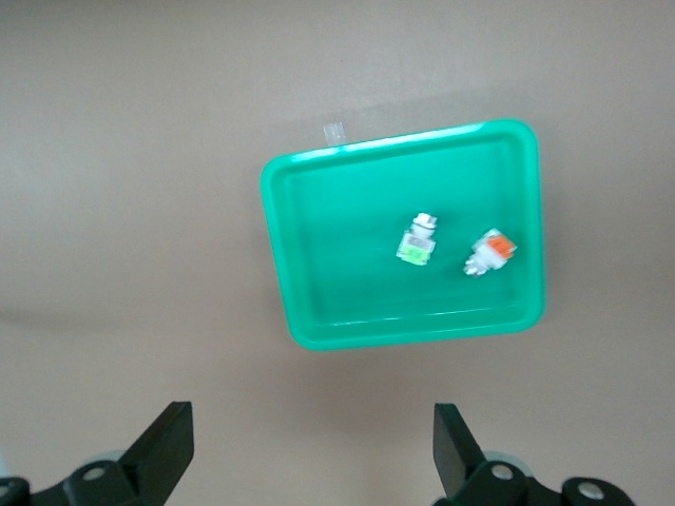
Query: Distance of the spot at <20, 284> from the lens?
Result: 24.1 inches
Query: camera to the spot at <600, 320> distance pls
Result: 21.1 inches
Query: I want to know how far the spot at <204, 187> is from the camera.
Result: 21.4 inches
